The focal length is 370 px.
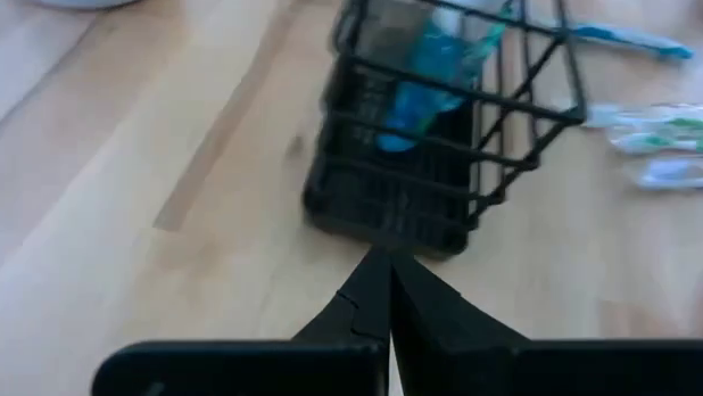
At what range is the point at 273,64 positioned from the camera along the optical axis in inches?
9.65

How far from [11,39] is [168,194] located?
14.8 cm

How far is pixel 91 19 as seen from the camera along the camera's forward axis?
0.235m

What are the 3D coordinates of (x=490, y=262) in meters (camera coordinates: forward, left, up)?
(0.193, -0.073, -0.034)

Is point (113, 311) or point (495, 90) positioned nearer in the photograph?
point (113, 311)

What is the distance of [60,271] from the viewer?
0.154m

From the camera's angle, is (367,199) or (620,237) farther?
(620,237)

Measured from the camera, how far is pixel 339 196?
0.184m

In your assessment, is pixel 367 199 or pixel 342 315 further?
pixel 367 199

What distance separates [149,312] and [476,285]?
0.150m

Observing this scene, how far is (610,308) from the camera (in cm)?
19.0

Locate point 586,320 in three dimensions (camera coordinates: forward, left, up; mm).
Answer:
(184, -119, -62)

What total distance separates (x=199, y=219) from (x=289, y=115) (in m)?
0.083

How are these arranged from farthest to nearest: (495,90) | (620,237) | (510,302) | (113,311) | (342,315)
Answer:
(495,90) > (620,237) > (510,302) > (113,311) > (342,315)

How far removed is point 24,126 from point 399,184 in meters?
0.195

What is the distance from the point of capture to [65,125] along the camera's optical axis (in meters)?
0.192

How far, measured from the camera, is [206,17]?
259mm

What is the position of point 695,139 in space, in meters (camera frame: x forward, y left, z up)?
(0.271, -0.257, 0.044)

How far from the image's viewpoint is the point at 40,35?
0.223 m

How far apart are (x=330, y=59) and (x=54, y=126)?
0.548ft

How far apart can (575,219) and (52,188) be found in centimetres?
27.9

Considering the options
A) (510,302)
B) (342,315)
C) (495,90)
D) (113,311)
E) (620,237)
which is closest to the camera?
(342,315)

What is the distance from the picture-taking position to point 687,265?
0.699ft
